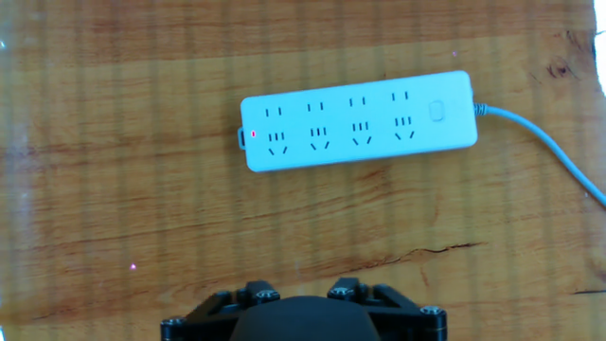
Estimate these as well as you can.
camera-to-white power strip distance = 42.3 cm.
